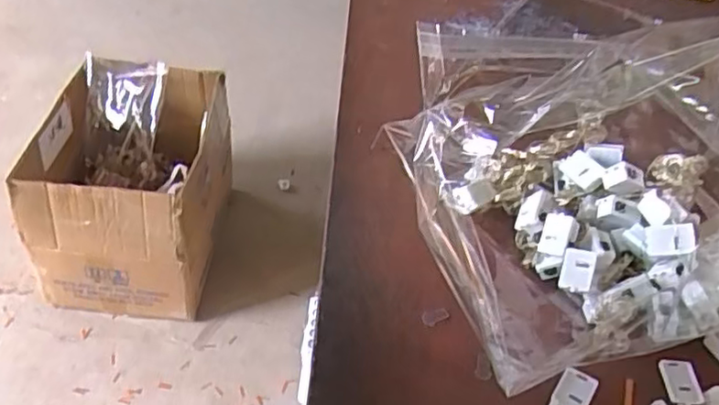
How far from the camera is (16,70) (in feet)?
5.539

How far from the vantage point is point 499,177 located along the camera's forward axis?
1.553ft

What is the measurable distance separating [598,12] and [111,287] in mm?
892

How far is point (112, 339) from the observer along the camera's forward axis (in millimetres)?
1182

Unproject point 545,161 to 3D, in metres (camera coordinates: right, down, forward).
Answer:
(0.134, -0.029, 0.466)

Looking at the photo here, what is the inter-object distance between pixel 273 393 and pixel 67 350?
381 millimetres

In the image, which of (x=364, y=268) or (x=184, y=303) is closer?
(x=364, y=268)

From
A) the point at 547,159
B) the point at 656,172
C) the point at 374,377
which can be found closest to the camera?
the point at 374,377

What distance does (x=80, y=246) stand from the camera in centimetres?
107.3

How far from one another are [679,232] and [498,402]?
153 millimetres

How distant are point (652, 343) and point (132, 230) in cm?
85.8

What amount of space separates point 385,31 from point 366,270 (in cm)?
32.3

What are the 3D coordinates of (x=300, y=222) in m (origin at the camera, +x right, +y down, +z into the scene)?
(-0.132, 0.045, 1.466)

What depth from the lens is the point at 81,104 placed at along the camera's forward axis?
4.014 feet

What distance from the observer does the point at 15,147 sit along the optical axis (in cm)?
147.4

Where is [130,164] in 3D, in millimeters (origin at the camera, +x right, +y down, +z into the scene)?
(-445, -74, 1264)

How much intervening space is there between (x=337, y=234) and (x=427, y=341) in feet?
0.328

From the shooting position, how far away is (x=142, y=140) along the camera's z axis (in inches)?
49.34

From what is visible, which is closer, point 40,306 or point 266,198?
point 40,306

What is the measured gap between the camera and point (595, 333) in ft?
1.329

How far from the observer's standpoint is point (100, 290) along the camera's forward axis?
3.783 ft

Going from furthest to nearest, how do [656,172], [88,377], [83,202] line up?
1. [88,377]
2. [83,202]
3. [656,172]
